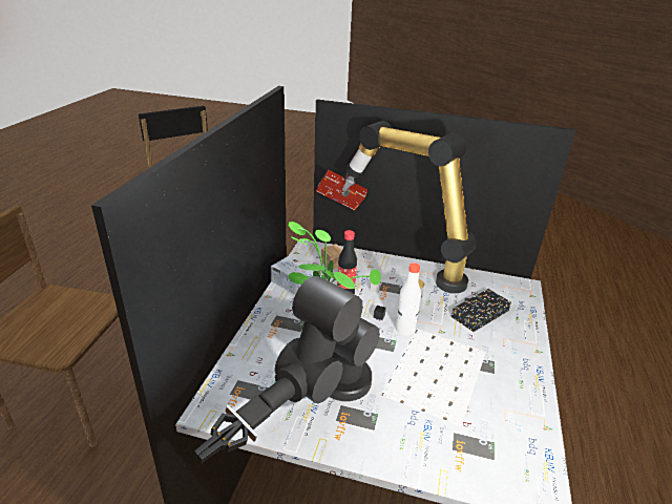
How far is the box located at x=336, y=191 from where the picture was taken? Round it. 188 cm
From where this photo was taken, how far away is the spot at pixel x=520, y=294? Round it. 169 cm
depth of the spot at pixel x=549, y=181
Round it. 179 cm
How far away does the bottle located at x=408, y=302 sit from the point where this was shot? Round it. 143 cm
